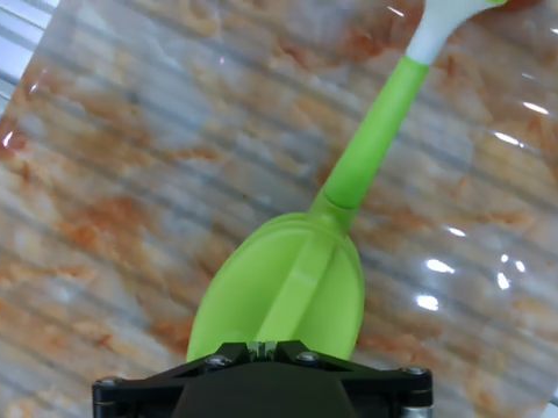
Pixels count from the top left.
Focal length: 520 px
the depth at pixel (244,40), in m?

0.514 m

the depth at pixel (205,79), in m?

0.518 m

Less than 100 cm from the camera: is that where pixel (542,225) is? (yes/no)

yes

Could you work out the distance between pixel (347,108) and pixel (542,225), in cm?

21.2 cm

